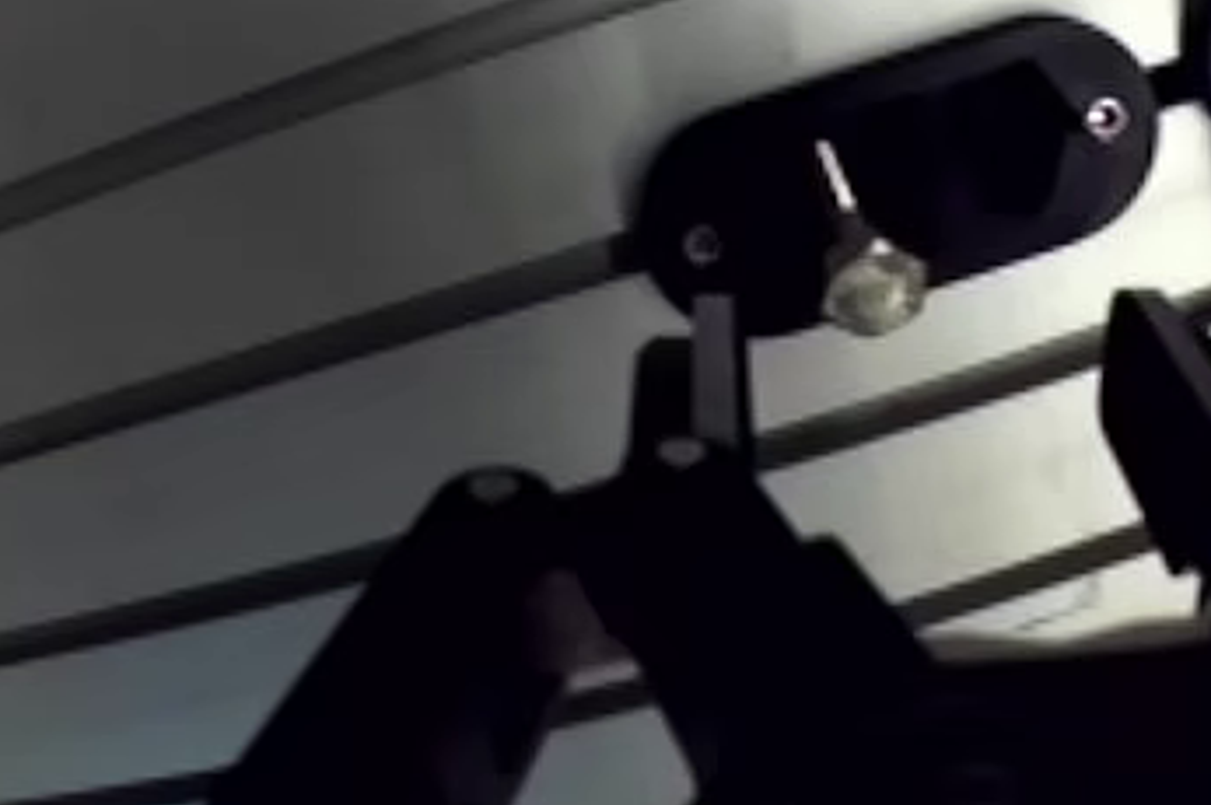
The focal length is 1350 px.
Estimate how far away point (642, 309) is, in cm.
26.8
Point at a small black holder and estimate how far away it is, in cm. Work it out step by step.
Position in the image: (985, 127)
Edges: (638, 257), (1153, 97)
Size in the image = √((1153 - 638)² + (257 - 97)²) = 539 px
Physical size ≈ 10.5 cm
Distance from the camera = focal length × physical size / size in the image = 1350 × 10.5 / 539 = 26.3 cm
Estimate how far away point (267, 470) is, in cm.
27.5
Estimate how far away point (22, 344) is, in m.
0.266
